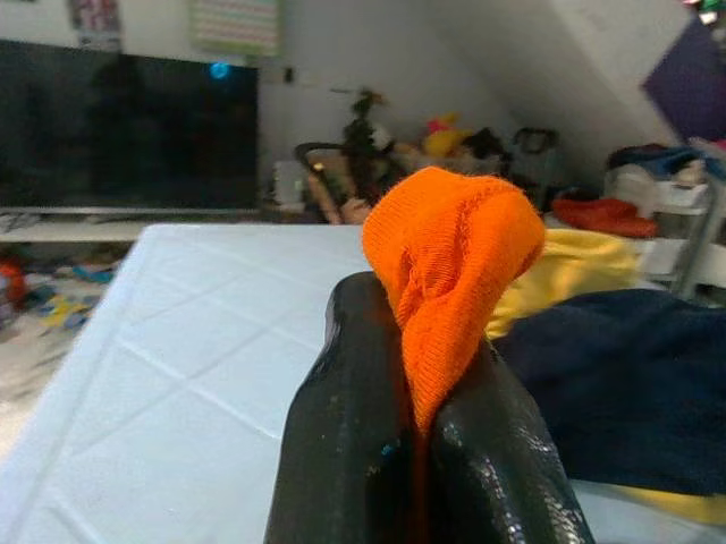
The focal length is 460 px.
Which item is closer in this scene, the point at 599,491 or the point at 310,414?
the point at 310,414

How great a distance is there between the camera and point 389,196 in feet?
0.27

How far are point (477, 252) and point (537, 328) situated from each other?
28.5cm

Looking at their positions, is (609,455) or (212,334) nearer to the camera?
(609,455)

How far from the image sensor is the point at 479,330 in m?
0.06

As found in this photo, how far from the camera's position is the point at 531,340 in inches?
12.51

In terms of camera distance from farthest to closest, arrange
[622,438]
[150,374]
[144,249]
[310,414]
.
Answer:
1. [144,249]
2. [150,374]
3. [622,438]
4. [310,414]

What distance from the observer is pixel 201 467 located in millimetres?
276

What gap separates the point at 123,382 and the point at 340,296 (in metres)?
0.33

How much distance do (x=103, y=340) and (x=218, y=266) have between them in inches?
7.95

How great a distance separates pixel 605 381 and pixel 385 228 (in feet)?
0.87

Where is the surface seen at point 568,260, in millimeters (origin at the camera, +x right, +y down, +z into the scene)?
(181, -11, 407)

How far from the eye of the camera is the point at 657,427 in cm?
26.7

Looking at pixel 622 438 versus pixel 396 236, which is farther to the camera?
pixel 622 438

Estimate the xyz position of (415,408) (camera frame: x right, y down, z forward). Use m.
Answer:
(0.007, 0.018, 0.061)

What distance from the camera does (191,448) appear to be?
0.953 ft

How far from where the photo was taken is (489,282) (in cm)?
6.1

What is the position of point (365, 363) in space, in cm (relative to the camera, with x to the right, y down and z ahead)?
(0.0, 1.2, 6.3)

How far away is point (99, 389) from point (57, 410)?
0.03 m

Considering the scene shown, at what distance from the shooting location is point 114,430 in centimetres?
30.1

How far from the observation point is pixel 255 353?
15.96 inches

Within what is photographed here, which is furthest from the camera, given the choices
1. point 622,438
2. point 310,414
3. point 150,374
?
point 150,374
